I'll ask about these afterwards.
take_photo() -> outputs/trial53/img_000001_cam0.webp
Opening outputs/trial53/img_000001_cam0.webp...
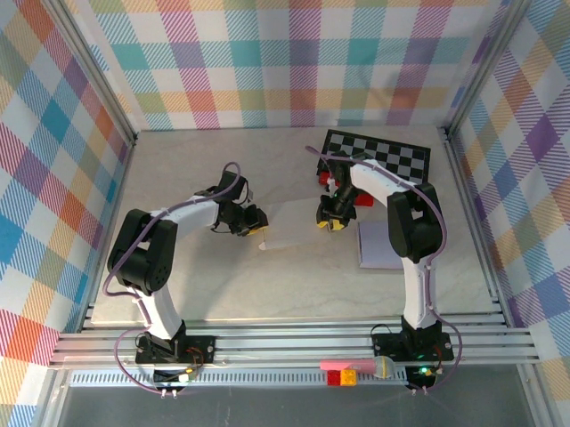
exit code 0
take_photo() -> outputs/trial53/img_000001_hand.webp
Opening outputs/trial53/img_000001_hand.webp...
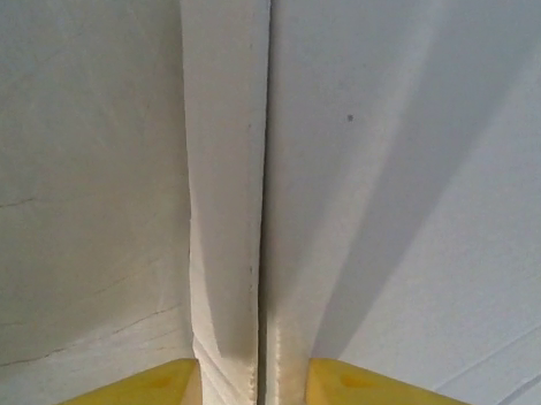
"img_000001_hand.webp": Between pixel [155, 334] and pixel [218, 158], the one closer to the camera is pixel [218, 158].
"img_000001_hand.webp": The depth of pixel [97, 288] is 9.7 centimeters.
